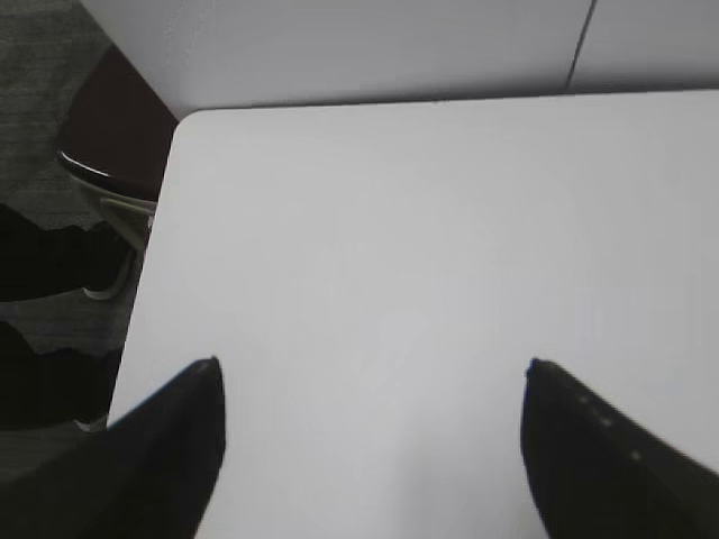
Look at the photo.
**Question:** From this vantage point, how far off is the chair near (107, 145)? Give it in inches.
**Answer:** 28 inches

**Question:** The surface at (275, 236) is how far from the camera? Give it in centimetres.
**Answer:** 49 centimetres

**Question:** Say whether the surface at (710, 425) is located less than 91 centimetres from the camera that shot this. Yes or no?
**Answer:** Yes

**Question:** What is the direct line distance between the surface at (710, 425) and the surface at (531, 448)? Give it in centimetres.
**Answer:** 37 centimetres

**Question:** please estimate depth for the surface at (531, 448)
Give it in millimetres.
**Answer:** 113 millimetres

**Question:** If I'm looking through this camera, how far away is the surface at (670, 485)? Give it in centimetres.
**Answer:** 7 centimetres

